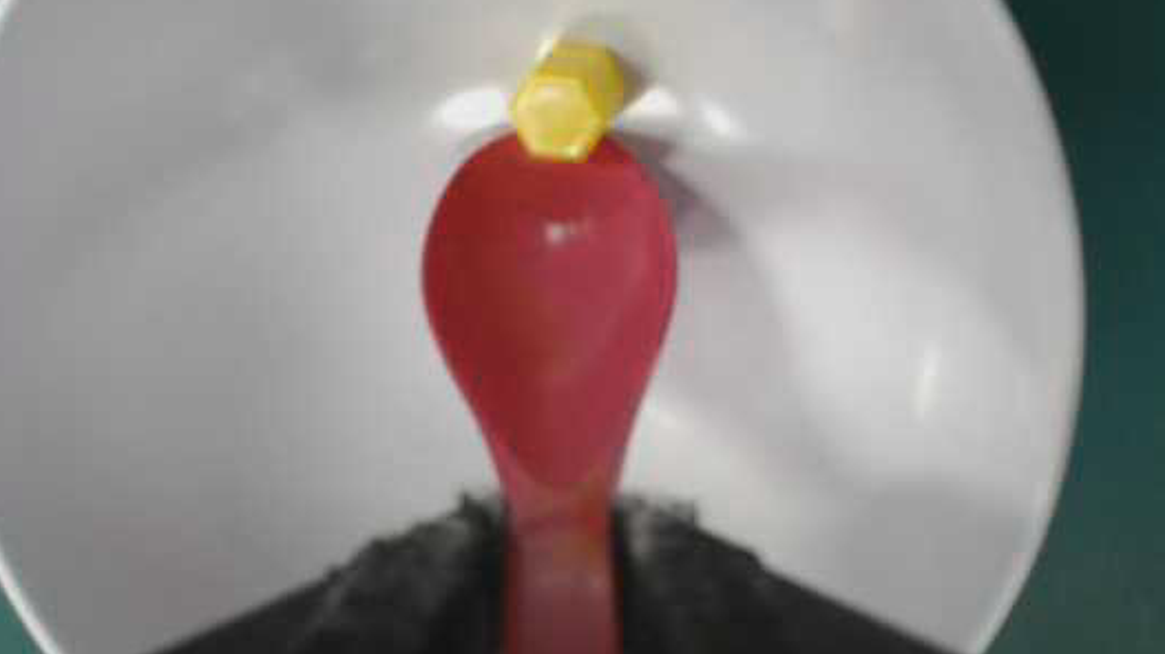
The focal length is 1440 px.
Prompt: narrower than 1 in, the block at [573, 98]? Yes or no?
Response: yes

